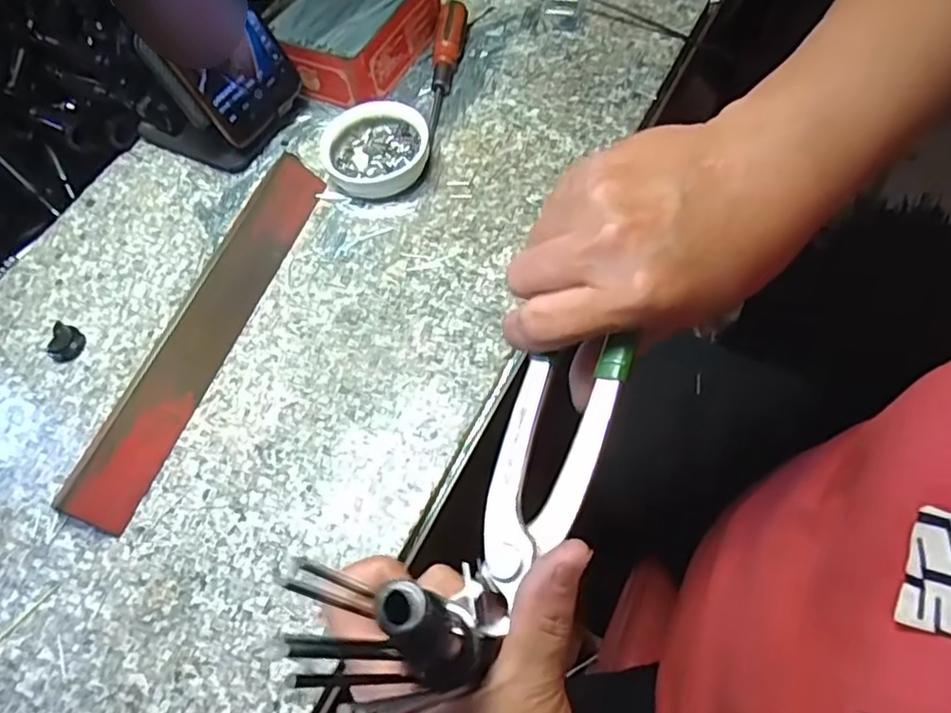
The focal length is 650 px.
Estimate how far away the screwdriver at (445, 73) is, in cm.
46.9
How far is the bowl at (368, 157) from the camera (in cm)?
44.1
